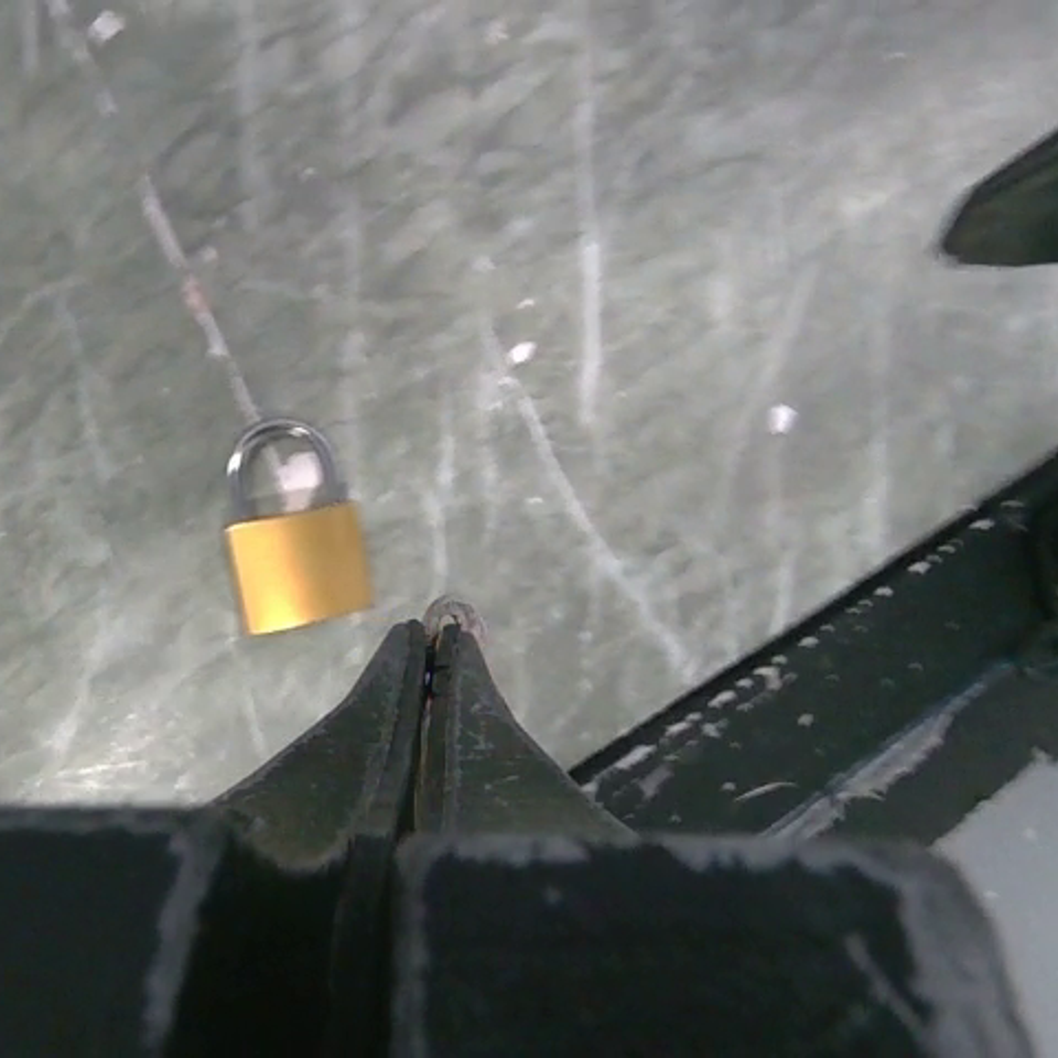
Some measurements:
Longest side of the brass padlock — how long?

58 mm

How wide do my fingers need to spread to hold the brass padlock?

36 mm

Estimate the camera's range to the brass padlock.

262 mm

